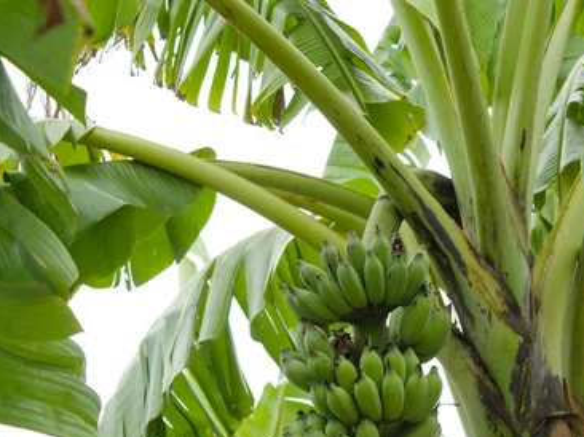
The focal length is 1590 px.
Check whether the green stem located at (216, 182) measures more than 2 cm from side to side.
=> yes
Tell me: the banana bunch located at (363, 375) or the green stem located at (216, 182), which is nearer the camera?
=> the banana bunch
